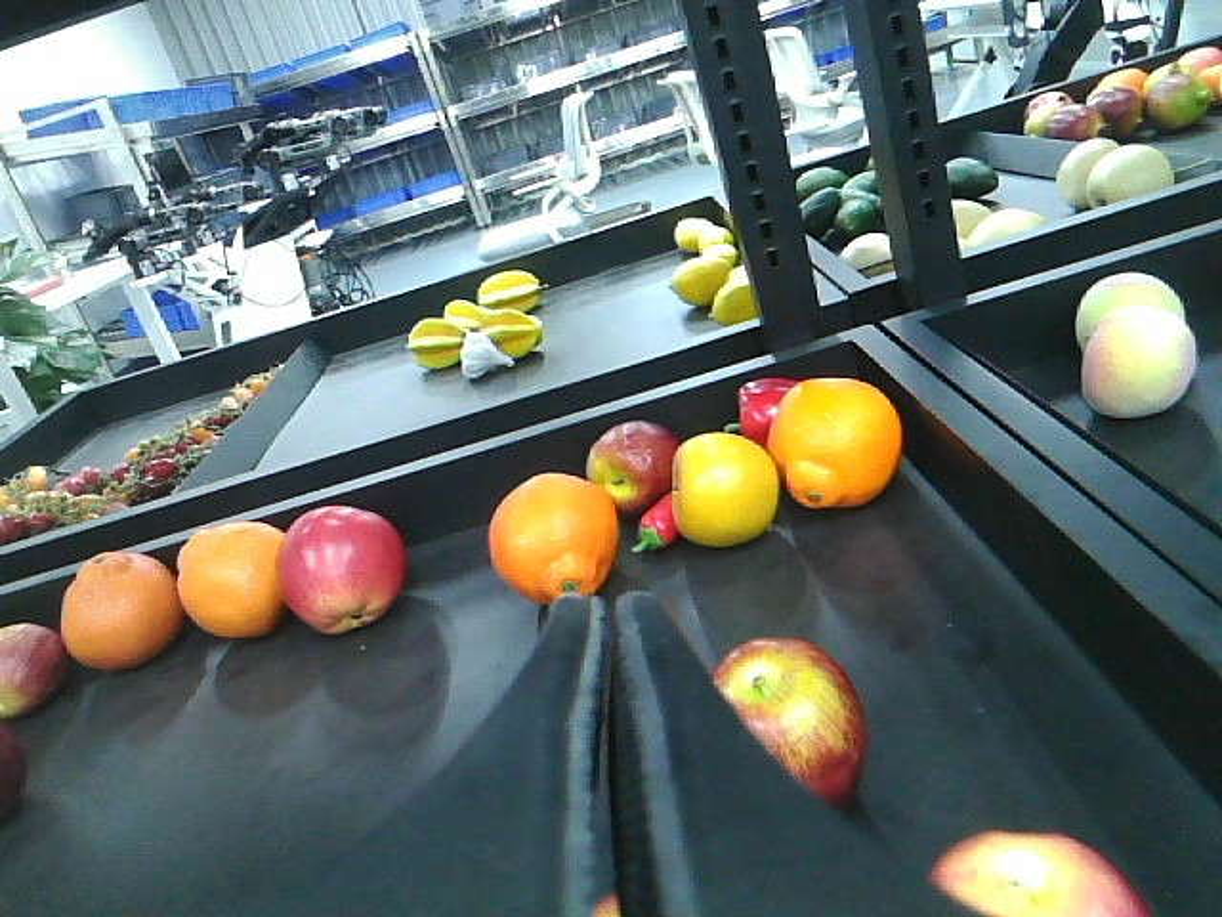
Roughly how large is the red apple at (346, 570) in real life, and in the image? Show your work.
Real size: about 9.2 cm
Endpoints: (279, 570), (405, 570)
Apparent size = 405 - 279 = 126 px
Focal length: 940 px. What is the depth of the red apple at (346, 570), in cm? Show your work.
Depth = focal length * real size / apparent size = 940 * 9.2 / 126 = 68.6 cm
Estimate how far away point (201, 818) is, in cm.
58.7
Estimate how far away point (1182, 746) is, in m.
0.405
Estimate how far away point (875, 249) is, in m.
1.001
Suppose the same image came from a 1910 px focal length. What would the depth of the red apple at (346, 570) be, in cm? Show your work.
Depth = focal length * real size / apparent size = 1910 * 9.2 / 126 = 139.5 cm
